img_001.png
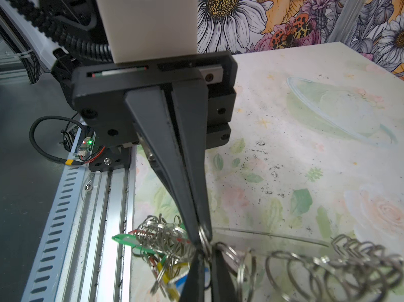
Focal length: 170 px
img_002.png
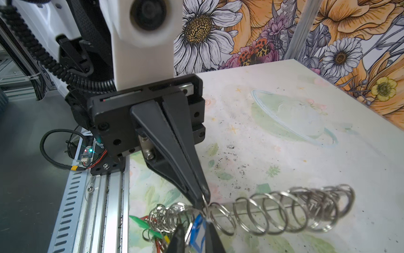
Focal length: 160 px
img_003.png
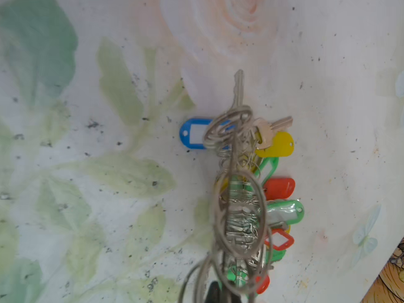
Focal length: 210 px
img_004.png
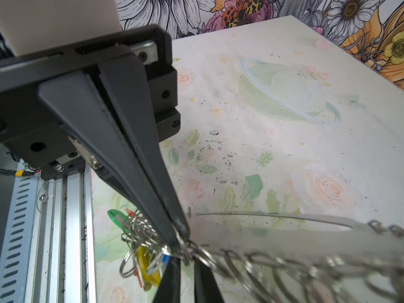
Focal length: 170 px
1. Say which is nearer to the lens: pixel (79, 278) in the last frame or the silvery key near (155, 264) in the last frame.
the silvery key near (155, 264) in the last frame
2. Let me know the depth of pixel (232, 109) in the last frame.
392 millimeters
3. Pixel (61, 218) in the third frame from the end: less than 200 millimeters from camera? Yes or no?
no
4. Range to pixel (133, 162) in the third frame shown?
148 millimeters
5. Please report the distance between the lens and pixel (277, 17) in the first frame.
576 millimeters
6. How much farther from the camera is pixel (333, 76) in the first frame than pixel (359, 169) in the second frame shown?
117 millimeters
